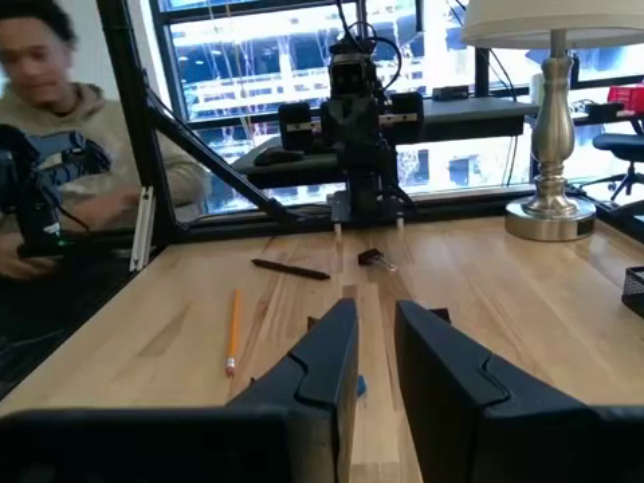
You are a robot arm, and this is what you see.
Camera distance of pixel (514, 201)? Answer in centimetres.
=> 68.7 cm
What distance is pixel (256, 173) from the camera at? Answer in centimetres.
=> 108.4 cm
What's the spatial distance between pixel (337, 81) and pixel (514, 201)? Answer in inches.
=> 13.4 in
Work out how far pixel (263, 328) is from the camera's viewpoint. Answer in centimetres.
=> 47.7 cm
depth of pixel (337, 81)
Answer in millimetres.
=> 595 mm
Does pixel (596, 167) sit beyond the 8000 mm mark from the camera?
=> Nope
